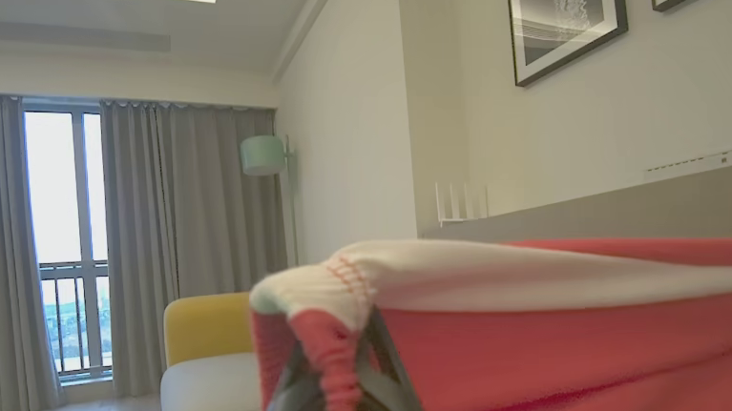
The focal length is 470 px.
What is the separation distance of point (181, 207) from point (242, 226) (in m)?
0.448

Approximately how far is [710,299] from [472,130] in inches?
72.89

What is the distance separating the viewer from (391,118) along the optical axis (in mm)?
2016

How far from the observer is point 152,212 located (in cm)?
319.3

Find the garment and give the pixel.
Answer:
(637, 407)

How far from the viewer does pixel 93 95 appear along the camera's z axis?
10.193ft

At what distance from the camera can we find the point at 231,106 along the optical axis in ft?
11.511

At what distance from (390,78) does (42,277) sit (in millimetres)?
2650

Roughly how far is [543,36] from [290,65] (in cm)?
205.9

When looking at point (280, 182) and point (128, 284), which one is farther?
point (280, 182)

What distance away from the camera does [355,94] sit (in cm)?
234.3

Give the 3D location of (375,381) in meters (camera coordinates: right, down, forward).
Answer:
(0.002, 0.028, 0.071)

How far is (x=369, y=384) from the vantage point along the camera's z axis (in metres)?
0.070

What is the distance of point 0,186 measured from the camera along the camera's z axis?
2.843 metres

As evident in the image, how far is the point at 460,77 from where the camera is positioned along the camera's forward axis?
6.633ft

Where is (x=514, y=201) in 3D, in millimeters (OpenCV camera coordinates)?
(534, -10, 1734)

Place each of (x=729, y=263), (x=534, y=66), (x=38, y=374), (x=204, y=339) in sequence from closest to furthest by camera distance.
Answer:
(x=729, y=263) → (x=534, y=66) → (x=204, y=339) → (x=38, y=374)

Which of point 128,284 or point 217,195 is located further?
point 217,195
